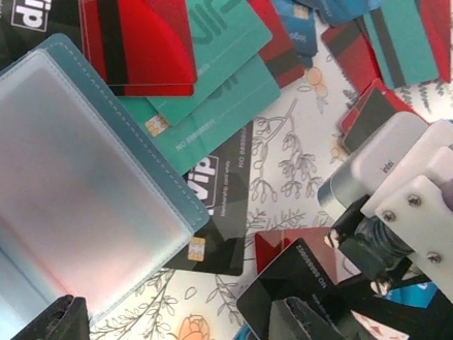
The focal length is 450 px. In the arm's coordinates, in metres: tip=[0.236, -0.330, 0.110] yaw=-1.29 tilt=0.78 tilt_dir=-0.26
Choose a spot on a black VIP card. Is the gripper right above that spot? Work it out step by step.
Black VIP card: pixel (21, 3)
Going straight down, the gripper lands at: (68, 290)
Gap right in the image ≈ -0.028 m
Gap up in the image ≈ 0.125 m
Image right, in the arm's axes = (cos(yaw), sin(yaw)) = (cos(-1.29), sin(-1.29)) = (0.277, -0.961)
Image up, in the arm's axes = (-sin(yaw), cos(yaw)) = (0.961, 0.277)
Move = gap right × image right + gap up × image up = -0.028 × (0.277, -0.961) + 0.125 × (0.961, 0.277) = (0.112, 0.062) m
Goal = tip + move = (0.236, -0.330) + (0.112, 0.062) = (0.348, -0.268) m
Length of the move = √(0.112² + 0.062²) = 0.128 m
Lined up (within 0.02 m)? 0.128 ≥ 0.02, so no
